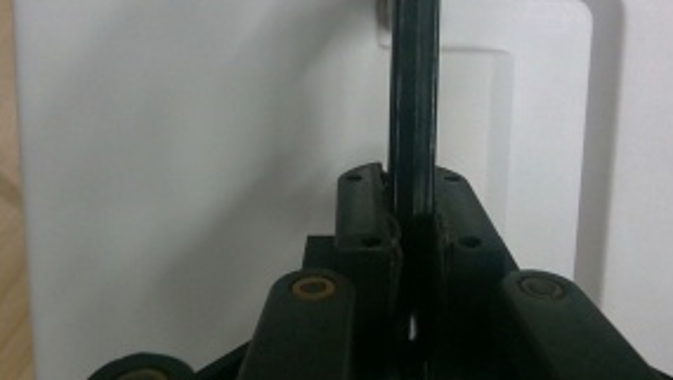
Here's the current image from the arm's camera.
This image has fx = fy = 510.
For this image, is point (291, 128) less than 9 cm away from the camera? no
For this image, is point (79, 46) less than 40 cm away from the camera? yes
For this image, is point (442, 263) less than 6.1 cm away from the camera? no
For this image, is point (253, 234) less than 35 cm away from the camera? yes
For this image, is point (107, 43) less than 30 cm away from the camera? yes
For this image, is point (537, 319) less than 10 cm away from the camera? yes
